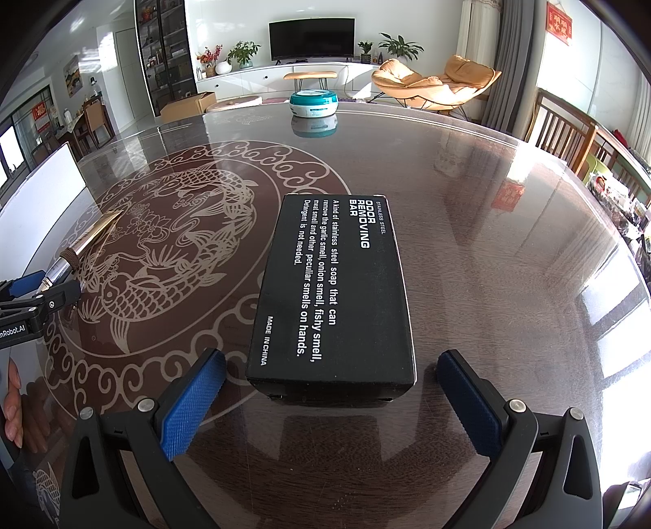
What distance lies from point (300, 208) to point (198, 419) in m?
0.119

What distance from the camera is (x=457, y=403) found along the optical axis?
0.086 m

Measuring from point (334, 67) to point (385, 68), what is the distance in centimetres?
72.4

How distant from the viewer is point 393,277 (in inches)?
4.32

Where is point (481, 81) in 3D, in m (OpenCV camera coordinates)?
(1.309, -1.666, 1.409)

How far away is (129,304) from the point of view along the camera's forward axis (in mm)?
134

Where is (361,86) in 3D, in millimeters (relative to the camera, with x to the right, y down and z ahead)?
(327, -2073, 2215)

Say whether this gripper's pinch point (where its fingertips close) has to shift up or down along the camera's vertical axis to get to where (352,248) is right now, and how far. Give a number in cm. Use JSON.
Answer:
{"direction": "up", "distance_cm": 4.8}

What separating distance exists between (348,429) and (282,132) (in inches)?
13.82

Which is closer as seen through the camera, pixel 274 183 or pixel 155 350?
pixel 155 350

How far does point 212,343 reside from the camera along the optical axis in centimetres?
12.3

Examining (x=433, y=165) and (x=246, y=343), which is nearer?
(x=246, y=343)

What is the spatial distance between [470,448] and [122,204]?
393mm

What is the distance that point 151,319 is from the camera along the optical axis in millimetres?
129

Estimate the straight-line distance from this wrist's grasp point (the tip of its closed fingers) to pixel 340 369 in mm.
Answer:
46

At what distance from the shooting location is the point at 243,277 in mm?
151

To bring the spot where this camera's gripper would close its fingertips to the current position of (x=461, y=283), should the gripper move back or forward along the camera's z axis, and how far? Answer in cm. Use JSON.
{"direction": "forward", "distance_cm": 2.0}

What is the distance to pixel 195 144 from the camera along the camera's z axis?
0.308 meters

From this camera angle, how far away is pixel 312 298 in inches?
4.05

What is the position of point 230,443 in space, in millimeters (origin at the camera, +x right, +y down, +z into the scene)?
(-48, 82, 91)

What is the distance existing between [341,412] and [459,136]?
1.374ft

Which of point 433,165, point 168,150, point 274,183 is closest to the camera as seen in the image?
point 274,183

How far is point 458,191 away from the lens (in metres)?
0.219

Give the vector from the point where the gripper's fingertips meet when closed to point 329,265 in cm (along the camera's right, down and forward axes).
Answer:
(-0.2, -3.9, -1.6)

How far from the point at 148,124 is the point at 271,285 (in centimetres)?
400.9

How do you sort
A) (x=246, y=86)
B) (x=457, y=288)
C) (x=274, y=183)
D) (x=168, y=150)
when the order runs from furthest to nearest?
(x=246, y=86), (x=168, y=150), (x=274, y=183), (x=457, y=288)

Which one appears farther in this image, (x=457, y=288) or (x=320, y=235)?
(x=457, y=288)
